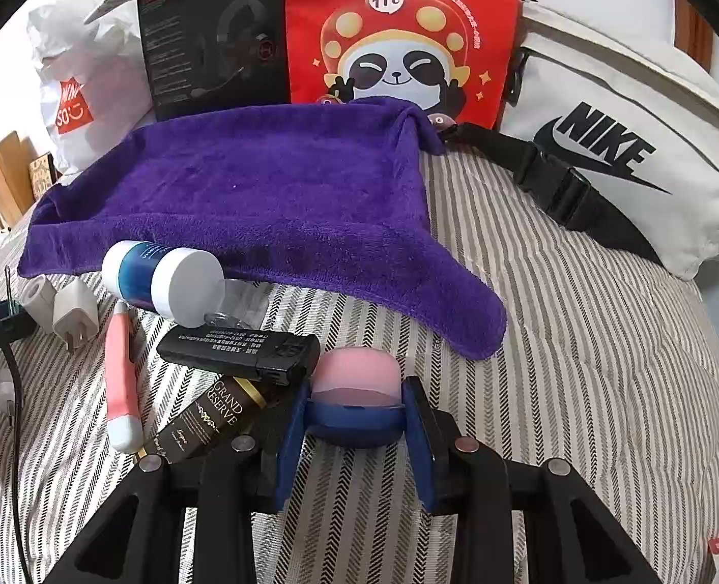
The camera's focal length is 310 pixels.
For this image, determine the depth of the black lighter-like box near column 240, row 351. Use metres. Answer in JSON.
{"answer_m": 0.114}
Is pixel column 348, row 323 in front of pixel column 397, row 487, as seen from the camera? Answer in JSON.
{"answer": false}
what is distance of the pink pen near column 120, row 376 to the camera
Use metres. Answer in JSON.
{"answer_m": 0.111}
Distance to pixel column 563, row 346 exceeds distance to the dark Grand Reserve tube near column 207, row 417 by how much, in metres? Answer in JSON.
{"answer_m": 0.036}
